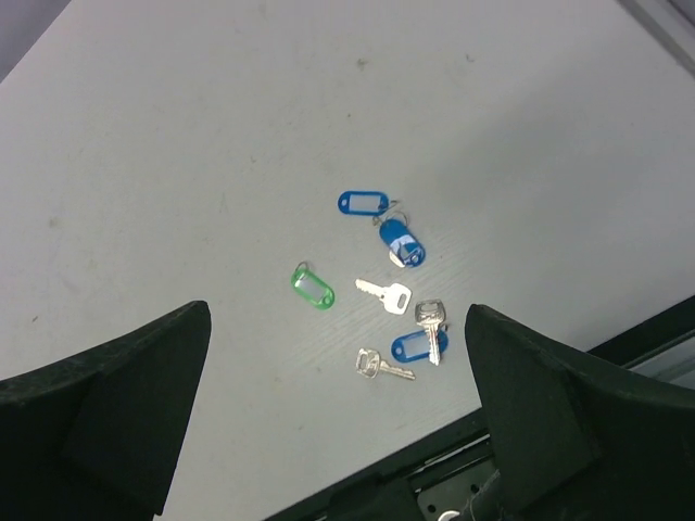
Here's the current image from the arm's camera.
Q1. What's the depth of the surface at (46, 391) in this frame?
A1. 0.071 m

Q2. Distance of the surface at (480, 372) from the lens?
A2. 0.134 m

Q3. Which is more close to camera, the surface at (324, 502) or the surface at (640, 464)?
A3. The surface at (640, 464)

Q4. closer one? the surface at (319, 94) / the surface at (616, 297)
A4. The surface at (616, 297)

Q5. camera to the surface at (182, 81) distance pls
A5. 0.486 m

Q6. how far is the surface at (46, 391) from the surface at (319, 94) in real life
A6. 0.391 m

